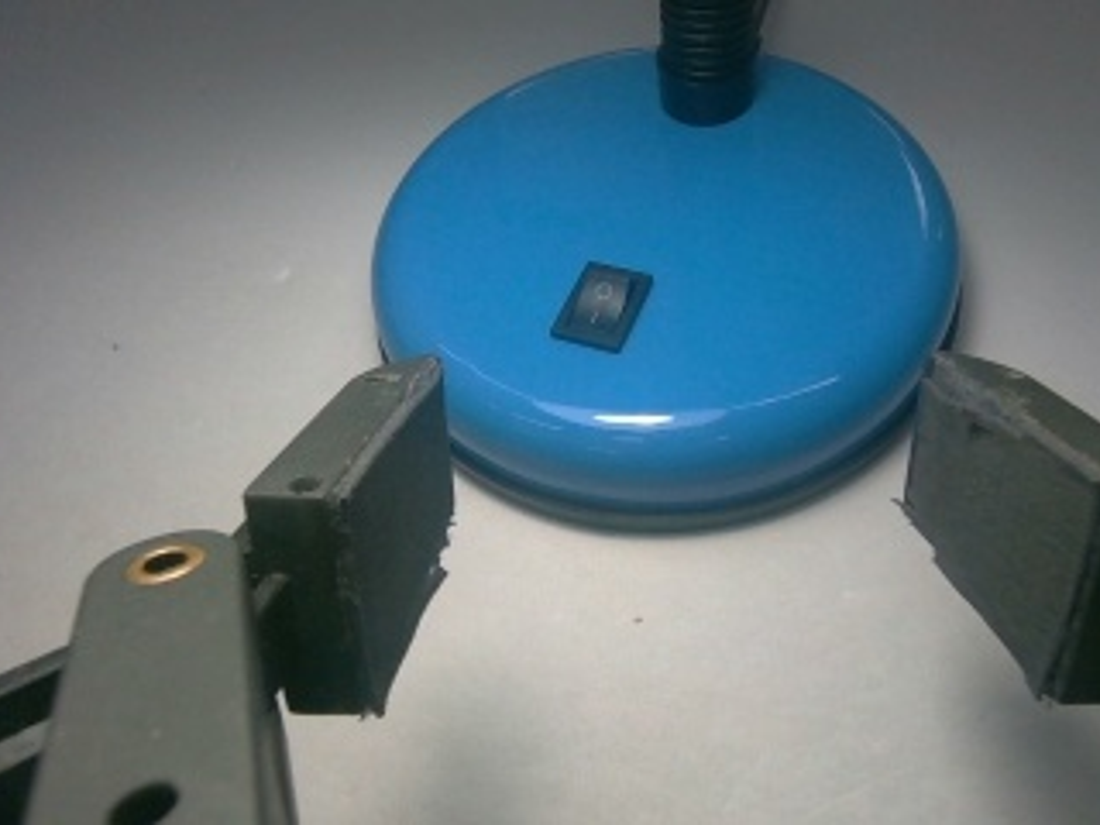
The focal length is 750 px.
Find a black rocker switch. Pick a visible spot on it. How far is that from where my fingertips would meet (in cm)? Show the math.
Where the fingertips would meet: at (687, 455), depth ≈ 11.2 cm
Black rocker switch: at (603, 307), depth ≈ 15.6 cm
Forward = object depth − fingertip depth = 15.6 − 11.2 = 4.4 cm
Right of the fingertips ≈ -1.4 cm
Down from the fingertips ≈ -2.8 cm
Distance = √(forward² + right² + down²) = √(4.4² + (-1.4)² + (-2.8)²) = 5.4 cm
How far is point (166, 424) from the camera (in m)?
0.181
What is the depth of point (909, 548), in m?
0.152
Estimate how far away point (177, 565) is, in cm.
6.7
